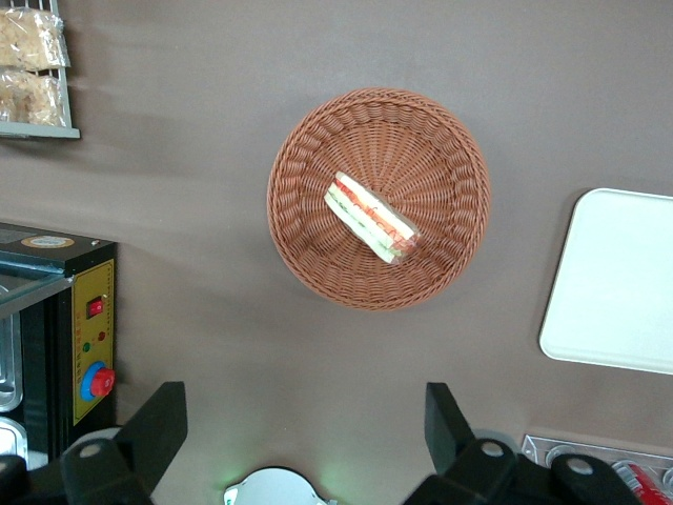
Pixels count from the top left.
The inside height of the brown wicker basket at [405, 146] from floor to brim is 0.045 metres.
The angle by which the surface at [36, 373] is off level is 8 degrees.
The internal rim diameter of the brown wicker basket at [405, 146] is 0.275 metres.
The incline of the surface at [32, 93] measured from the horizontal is 2 degrees.
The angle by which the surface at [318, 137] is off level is 50 degrees.
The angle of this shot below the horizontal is 76 degrees.
